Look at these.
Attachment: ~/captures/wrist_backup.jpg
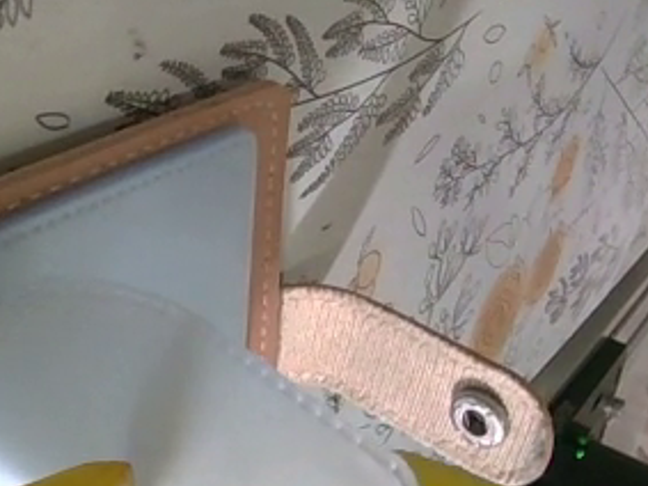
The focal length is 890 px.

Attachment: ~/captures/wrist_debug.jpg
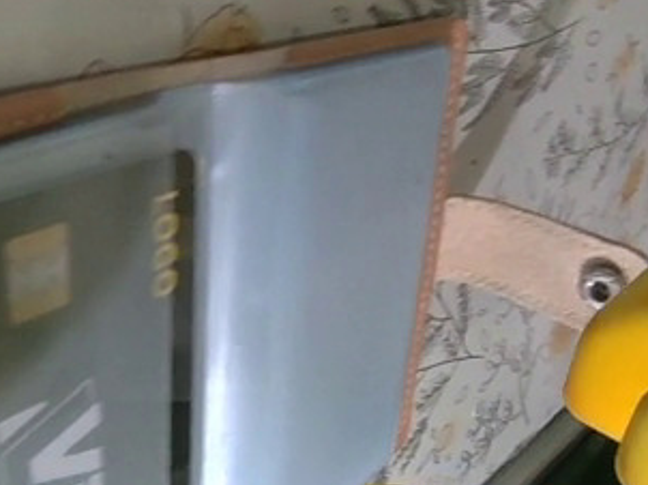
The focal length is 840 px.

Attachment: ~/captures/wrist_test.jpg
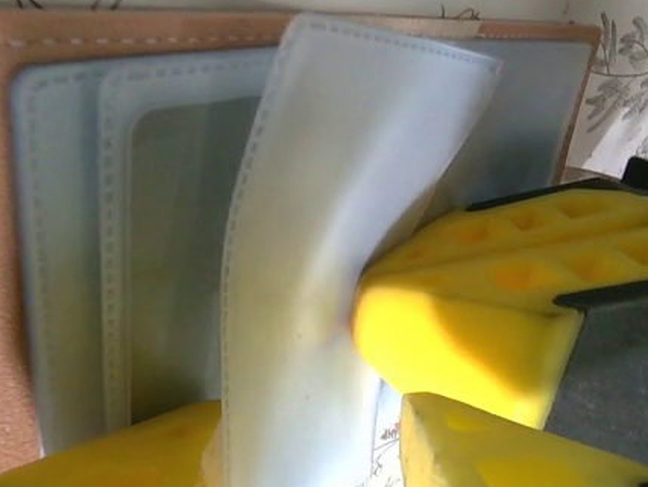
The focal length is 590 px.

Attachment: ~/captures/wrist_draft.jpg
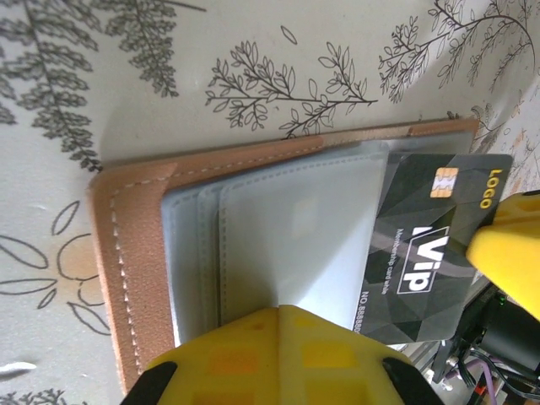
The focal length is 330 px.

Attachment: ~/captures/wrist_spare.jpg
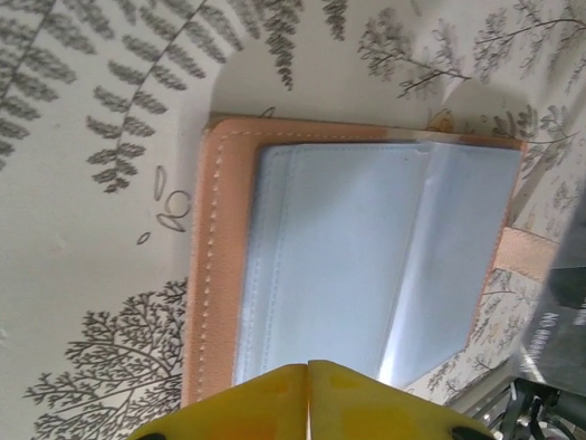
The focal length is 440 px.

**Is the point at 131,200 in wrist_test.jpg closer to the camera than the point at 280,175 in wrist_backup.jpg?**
yes

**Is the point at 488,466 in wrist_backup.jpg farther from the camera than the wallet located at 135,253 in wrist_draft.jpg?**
yes

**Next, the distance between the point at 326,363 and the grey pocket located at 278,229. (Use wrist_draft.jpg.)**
3.3 cm

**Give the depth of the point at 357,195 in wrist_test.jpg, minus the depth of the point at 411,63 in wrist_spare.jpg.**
-2.5 cm

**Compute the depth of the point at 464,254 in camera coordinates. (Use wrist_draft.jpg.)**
12.8 cm

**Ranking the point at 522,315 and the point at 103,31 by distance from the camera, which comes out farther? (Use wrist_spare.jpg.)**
the point at 522,315

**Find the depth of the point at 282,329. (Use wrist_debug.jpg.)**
14.0 cm

